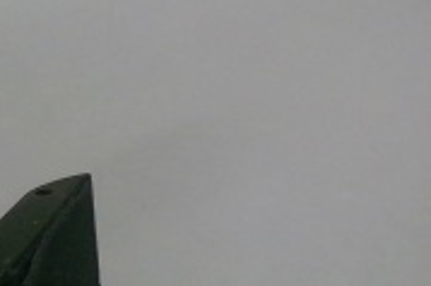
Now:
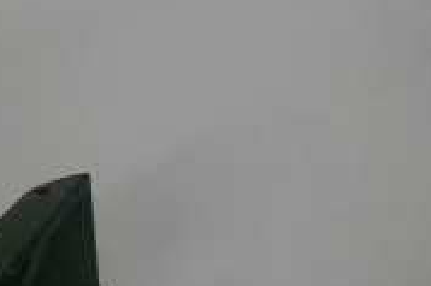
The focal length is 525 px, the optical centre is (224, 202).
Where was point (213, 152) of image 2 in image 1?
[338, 203]
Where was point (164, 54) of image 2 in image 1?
[299, 107]
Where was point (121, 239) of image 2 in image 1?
[260, 277]
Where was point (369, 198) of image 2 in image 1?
out of view
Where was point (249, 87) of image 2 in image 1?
[371, 142]
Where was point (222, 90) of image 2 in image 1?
[348, 144]
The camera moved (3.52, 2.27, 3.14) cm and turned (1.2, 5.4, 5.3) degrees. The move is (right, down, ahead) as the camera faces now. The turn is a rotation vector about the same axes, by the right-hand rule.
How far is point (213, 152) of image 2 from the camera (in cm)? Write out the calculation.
Same point in image 1: (338, 203)
Lens distortion: small
Corrected for the turn = (338, 203) rotated by (-1.2, -5.4, -5.3) degrees = (287, 206)
Parallax in x = 287 - 213 = 74 px
Pixels from centre = 287 - 224 = 63 px
Depth = (focal length × move right - pixels from centre × move ahead) / parallax = (525 × 3.52 - 63 × 3.14) / 74 = (1848 - 197.82) / 74 = 1650.18 / 74 = 22.3 cm
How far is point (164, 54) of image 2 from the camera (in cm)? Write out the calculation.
Same point in image 1: (299, 107)
Lens distortion: small
Corrected for the turn = (299, 107) rotated by (-1.2, -5.4, -5.3) degrees = (240, 115)
Parallax in x = 240 - 164 = 76 px
Pixels from centre = 240 - 224 = 16 px
Depth = (focal length × move right - pixels from centre × move ahead) / parallax = (525 × 3.52 - 16 × 3.14) / 76 = (1848 - 50.24) / 76 = 1797.76 / 76 = 23.7 cm
